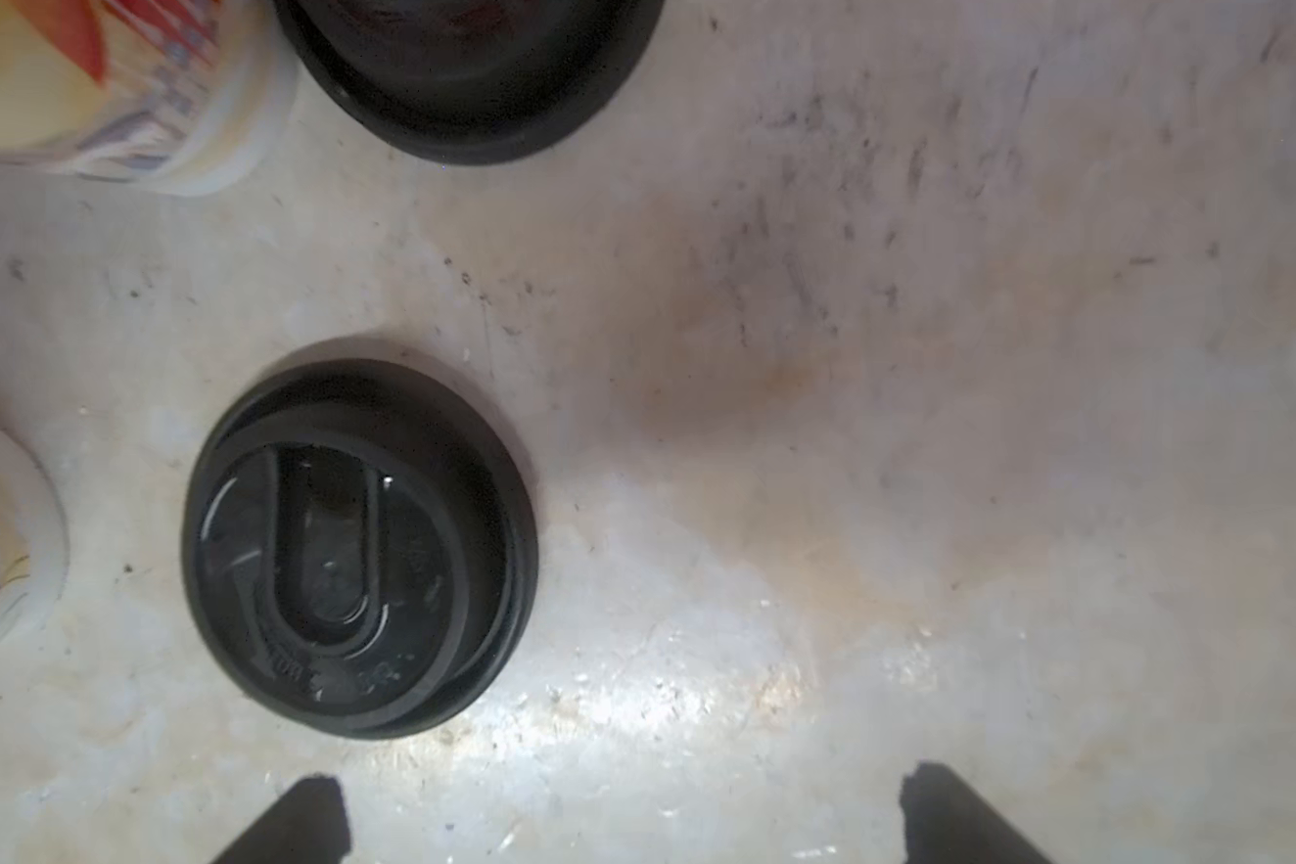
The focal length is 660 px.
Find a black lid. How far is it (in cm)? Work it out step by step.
Pixel: (358, 552)
Endpoints: (359, 359), (359, 737)
Apparent size = 737 - 359 = 378 px
Real size ~ 8.4 cm
Depth = focal length * real size / apparent size = 660 * 8.4 / 378 = 14.7 cm
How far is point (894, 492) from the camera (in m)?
0.152
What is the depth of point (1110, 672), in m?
0.152
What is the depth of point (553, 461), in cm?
16.1
